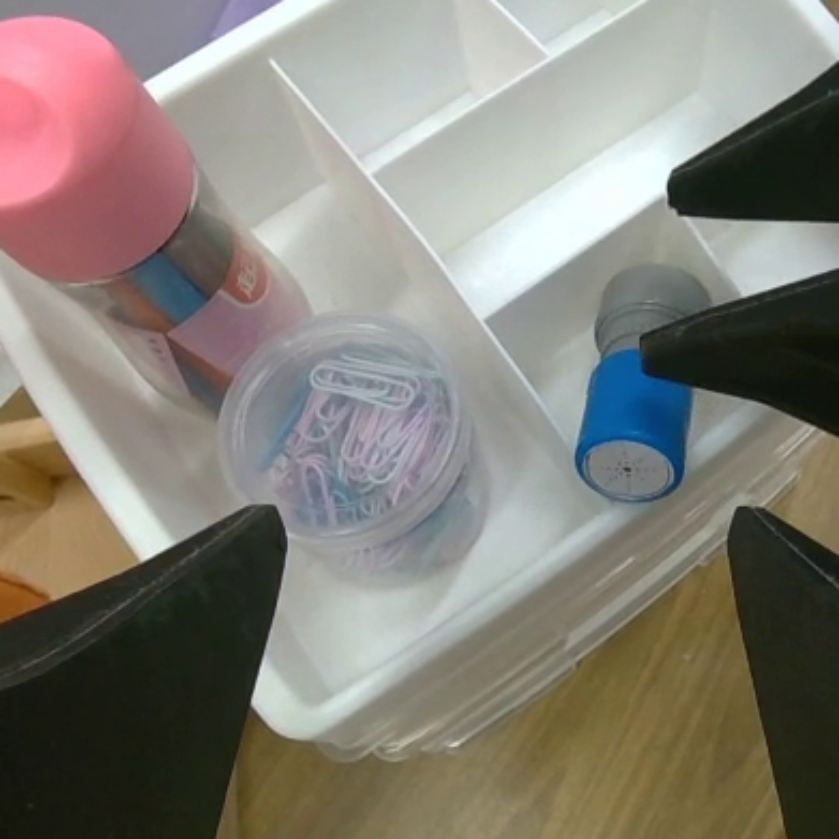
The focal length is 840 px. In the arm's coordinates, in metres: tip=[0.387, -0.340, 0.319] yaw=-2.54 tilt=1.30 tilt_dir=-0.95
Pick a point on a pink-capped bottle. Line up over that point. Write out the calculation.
Pink-capped bottle: at (26, 123)
Where the gripper would land: (569, 706)
Error right in the image ~ -0.080 m
Error up in the image ~ 0.062 m
Image right, in the arm's axes = (cos(yaw), sin(yaw)) = (cos(-2.54), sin(-2.54)) = (-0.824, -0.566)
Image up, in the arm's axes = (-sin(yaw), cos(yaw)) = (0.566, -0.824)
Move = error right * image right + error up * image up = -0.080 * (-0.824, -0.566) + 0.062 * (0.566, -0.824) = (0.101, -0.006) m
Target = tip + move = (0.387, -0.340) + (0.101, -0.006) = (0.488, -0.346) m
Length of the move = sqrt(0.101**2 + (-0.006)**2) = 0.101 m
Lined up before moving (within 0.02 m)? 0.101 >= 0.02, so no
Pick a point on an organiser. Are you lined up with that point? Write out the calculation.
Organiser: at (451, 131)
Where the gripper would land: (569, 706)
Error right in the image ~ -0.021 m
Error up in the image ~ 0.128 m
Image right, in the arm's axes = (cos(yaw), sin(yaw)) = (cos(-2.54), sin(-2.54)) = (-0.824, -0.566)
Image up, in the arm's axes = (-sin(yaw), cos(yaw)) = (0.566, -0.824)
Move = error right * image right + error up * image up = -0.021 * (-0.824, -0.566) + 0.128 * (0.566, -0.824) = (0.090, -0.094) m
Target = tip + move = (0.387, -0.340) + (0.090, -0.094) = (0.477, -0.434) m
Length of the move = sqrt(0.090**2 + (-0.094)**2) = 0.130 m
Lined up (within 0.02 m)? 0.130 >= 0.02, so no
